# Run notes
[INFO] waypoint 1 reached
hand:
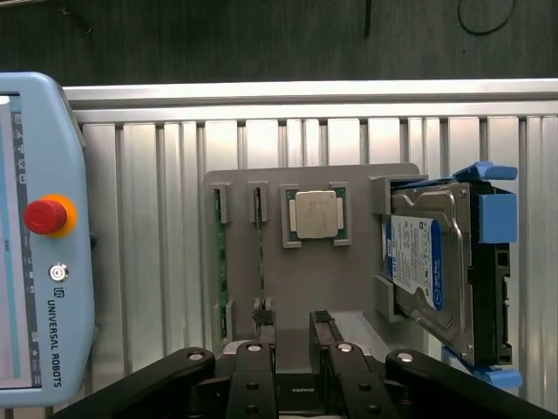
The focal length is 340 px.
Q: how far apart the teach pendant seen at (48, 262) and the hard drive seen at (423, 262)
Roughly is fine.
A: approx 0.31 m
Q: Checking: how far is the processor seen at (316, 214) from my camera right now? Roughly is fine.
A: It's about 0.32 m away.
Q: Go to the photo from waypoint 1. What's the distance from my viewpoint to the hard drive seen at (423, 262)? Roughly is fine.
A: Around 0.24 m.
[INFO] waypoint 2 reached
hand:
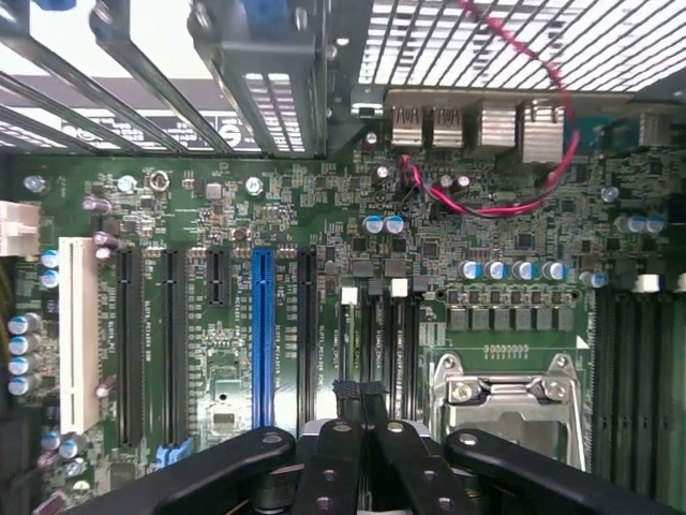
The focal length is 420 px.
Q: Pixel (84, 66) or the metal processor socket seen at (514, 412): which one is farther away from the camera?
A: It's the metal processor socket seen at (514, 412).
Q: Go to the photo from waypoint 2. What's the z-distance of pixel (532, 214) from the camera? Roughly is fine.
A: Maybe 0.20 m.
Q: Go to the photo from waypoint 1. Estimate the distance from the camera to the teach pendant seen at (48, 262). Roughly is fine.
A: About 0.30 m from the camera.
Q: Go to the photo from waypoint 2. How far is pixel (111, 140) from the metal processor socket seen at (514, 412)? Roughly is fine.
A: I get 0.22 m.
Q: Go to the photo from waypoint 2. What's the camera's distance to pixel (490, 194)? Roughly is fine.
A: The depth is 0.20 m.
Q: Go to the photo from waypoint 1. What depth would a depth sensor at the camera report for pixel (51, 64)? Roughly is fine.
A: Approximately 1.16 m.
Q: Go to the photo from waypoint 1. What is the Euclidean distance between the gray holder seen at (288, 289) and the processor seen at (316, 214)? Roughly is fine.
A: About 0.08 m apart.
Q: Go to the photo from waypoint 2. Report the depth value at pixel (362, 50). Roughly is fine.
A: Close to 0.13 m.
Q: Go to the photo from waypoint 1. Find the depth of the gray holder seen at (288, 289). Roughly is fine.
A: Somewhere near 0.33 m.
